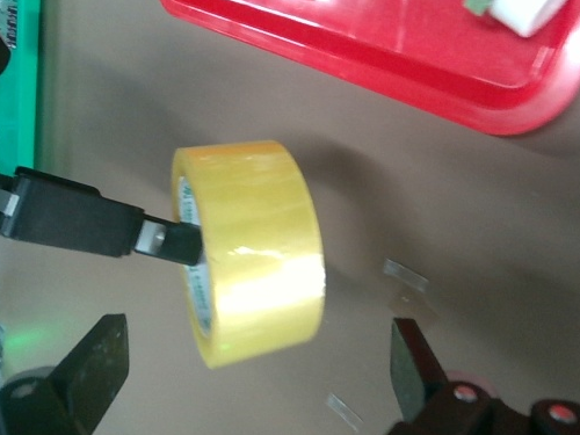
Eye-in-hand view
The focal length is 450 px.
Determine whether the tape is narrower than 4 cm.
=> No
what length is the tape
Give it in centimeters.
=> 10.4
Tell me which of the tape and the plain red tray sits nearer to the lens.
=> tape
